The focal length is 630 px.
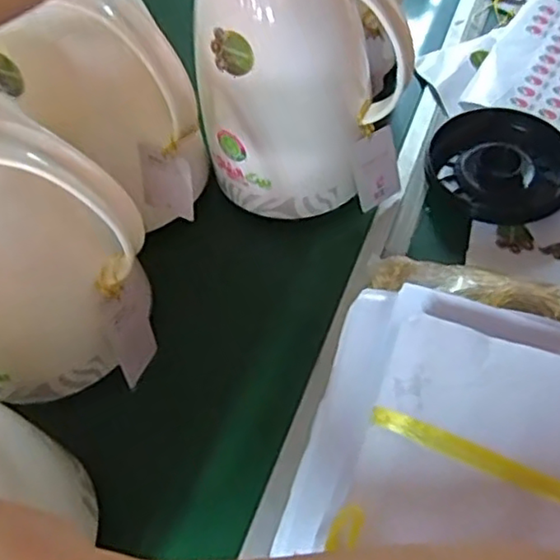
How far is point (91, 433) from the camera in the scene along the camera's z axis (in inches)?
20.39

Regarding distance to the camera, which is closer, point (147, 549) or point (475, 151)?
point (147, 549)

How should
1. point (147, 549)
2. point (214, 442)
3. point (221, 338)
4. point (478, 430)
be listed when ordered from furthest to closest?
1. point (221, 338)
2. point (214, 442)
3. point (147, 549)
4. point (478, 430)

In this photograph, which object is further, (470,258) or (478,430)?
(470,258)

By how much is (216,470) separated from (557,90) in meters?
0.530

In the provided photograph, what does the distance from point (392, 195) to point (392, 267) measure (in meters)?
0.142

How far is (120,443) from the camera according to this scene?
0.515 meters

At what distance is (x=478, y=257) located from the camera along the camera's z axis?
1.845ft

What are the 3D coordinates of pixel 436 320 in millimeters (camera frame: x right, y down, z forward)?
(96, 25, 381)

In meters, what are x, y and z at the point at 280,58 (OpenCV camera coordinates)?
(0.001, -0.168, 0.478)

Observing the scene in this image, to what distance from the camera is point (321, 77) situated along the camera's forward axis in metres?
0.501

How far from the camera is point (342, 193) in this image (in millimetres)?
595

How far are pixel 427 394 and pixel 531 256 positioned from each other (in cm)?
25.6

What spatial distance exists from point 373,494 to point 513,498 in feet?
0.245

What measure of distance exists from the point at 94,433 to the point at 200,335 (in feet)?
0.377

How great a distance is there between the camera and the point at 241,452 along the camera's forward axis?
0.508m

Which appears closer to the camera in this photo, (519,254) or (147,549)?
(147,549)

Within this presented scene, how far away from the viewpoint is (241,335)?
0.570m

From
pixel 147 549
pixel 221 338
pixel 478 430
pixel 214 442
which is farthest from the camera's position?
pixel 221 338

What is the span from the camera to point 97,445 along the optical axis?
0.513 m

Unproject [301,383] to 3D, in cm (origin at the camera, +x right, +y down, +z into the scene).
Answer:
(1.9, 8.7, 54.2)

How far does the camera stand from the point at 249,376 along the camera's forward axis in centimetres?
55.1

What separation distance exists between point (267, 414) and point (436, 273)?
180 millimetres
